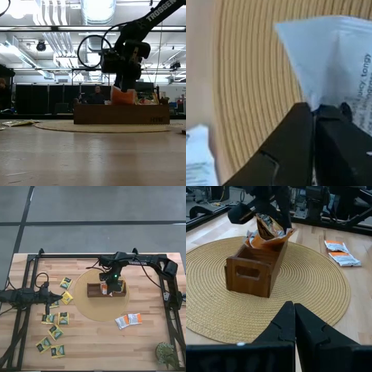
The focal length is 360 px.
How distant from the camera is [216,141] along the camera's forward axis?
0.27 metres

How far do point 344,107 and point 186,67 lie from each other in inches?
8.17

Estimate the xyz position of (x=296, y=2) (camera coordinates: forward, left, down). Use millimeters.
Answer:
(221, -11, -56)

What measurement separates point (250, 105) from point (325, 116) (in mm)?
156

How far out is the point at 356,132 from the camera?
0.279 ft

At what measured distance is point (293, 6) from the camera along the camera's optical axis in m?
0.22

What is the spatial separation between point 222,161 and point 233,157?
0.01 meters

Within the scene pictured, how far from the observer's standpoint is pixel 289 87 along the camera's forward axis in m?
0.22

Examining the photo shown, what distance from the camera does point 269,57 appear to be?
0.773ft

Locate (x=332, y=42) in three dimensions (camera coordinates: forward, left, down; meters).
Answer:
(0.102, -0.015, -0.014)

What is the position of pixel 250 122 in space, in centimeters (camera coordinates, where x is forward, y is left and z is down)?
(24.9, 1.9, 1.9)

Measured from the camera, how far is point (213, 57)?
270 mm

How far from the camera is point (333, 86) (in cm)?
10.4

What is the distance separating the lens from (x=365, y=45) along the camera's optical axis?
104 millimetres

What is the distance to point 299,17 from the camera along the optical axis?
0.22 meters
